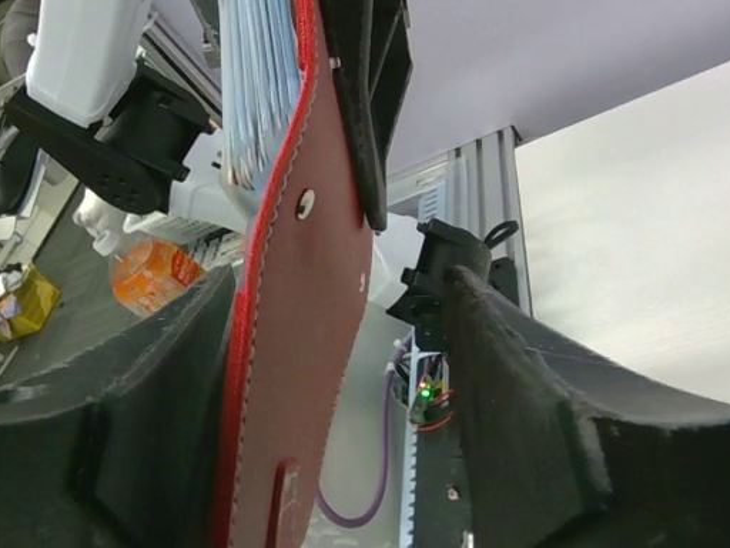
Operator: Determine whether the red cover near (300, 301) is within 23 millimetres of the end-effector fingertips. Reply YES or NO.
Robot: YES.
